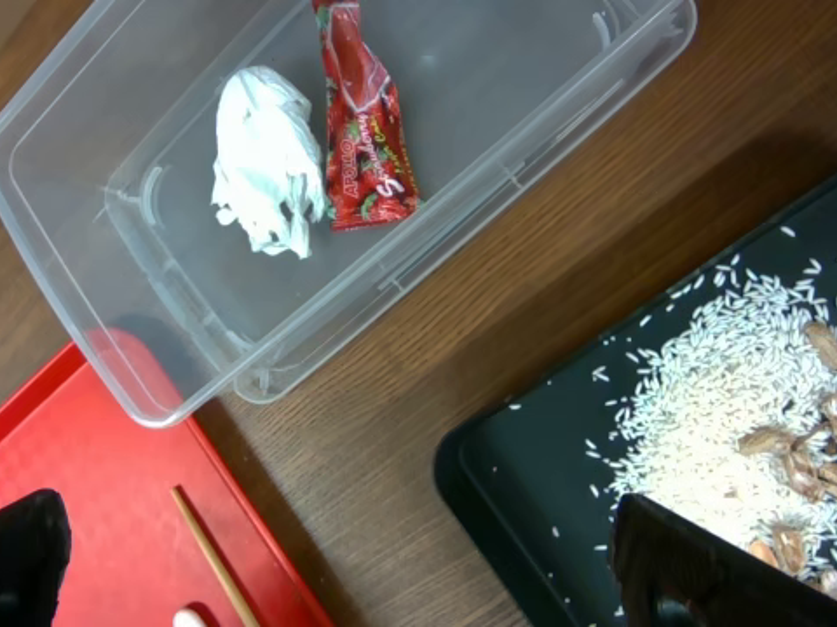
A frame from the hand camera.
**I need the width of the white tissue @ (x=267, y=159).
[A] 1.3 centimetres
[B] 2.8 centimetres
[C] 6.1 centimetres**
[C] 6.1 centimetres

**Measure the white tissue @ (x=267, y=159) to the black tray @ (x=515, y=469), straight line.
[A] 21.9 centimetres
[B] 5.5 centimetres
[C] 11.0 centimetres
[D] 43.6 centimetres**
[A] 21.9 centimetres

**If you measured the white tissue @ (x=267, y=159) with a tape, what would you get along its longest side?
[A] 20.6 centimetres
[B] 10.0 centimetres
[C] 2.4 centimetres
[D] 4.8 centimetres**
[B] 10.0 centimetres

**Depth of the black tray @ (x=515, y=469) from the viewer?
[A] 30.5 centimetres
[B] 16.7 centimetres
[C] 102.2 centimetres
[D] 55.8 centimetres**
[A] 30.5 centimetres

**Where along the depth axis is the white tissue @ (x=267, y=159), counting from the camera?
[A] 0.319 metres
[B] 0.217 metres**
[A] 0.319 metres

